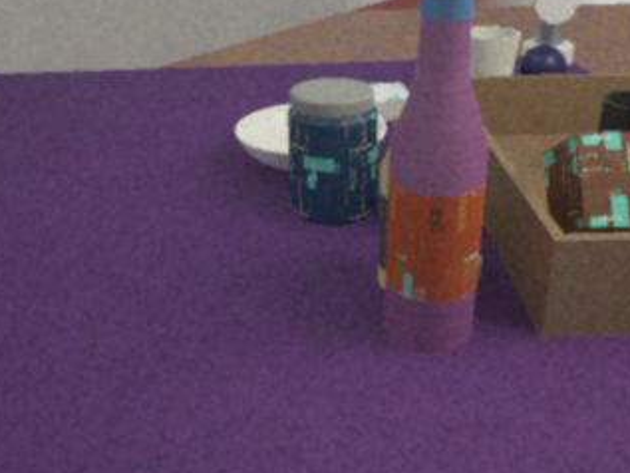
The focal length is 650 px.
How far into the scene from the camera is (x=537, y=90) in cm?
74.0

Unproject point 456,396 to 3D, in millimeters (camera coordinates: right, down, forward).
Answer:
(85, 95, 402)

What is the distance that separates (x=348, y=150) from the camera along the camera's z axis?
548 millimetres

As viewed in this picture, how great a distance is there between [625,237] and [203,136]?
524mm

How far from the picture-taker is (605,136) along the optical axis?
45.1 cm

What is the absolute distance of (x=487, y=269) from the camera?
52.1 centimetres

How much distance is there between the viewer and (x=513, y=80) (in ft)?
2.408

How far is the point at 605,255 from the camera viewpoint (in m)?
0.415

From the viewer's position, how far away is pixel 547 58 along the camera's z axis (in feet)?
2.915

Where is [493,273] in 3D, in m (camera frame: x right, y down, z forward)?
(0.141, 0.028, 0.516)

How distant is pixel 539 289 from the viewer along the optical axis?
0.445 metres

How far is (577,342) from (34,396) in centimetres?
34.8

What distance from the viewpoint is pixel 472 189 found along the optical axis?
0.381 m

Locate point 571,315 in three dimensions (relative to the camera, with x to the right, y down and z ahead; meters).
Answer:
(0.171, 0.051, 0.438)
